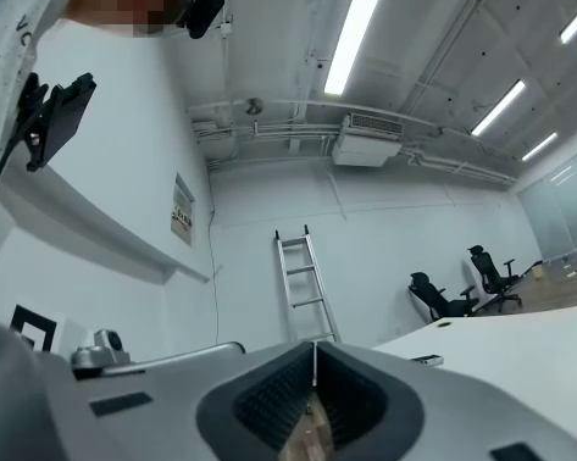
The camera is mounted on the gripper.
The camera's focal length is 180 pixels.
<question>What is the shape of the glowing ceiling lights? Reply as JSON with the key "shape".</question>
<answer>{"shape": "long thin rectangle"}</answer>
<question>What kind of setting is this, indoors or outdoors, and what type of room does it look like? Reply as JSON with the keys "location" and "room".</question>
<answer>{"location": "indoors", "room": "office or workspace"}</answer>
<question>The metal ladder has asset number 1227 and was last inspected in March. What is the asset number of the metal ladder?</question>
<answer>1227</answer>
<question>Camera-to-pixel (300, 222) range (feet)? Just the number.</question>
<answer>7.9</answer>
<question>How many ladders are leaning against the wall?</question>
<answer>Just one</answer>
<question>How far is the office chairs at (434, 299) beyond the spot at (428, 360) as seen from the camera (feet)? Just the number.</question>
<answer>4.7</answer>
<question>Can you estimate how far the ladder at (305, 289) is from the office chairs at (434, 299) (feet)? Just the number.</question>
<answer>5.4</answer>
